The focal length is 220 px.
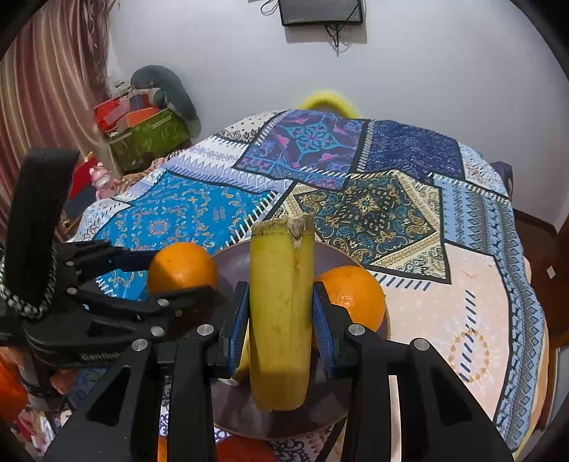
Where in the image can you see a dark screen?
(322, 12)

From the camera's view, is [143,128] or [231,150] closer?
[231,150]

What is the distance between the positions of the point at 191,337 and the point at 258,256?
0.154ft

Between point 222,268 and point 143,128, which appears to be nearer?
point 222,268

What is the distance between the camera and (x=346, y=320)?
3.19 inches

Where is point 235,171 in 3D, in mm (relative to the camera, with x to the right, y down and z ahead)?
(-75, -113, 373)

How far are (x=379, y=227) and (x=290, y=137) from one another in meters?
0.259

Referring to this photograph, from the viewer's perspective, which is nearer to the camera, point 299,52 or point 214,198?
point 214,198

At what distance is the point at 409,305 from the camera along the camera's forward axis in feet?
0.575

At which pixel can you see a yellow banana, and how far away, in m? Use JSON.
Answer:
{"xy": [280, 302], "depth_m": 0.095}

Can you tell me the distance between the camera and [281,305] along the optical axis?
0.312ft

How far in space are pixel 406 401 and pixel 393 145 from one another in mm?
428

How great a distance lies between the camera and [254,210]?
29.0 centimetres

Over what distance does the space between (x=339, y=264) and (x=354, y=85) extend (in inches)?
43.38

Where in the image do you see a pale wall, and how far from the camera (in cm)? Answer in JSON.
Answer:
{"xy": [426, 89], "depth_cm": 72.3}

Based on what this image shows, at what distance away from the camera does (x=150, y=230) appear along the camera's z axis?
0.278 metres

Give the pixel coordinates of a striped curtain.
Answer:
(46, 89)

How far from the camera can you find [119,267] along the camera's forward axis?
0.498ft

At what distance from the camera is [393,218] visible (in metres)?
0.260

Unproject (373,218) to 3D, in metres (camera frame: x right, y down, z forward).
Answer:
(0.121, -0.022, 0.259)

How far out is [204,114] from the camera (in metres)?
1.296
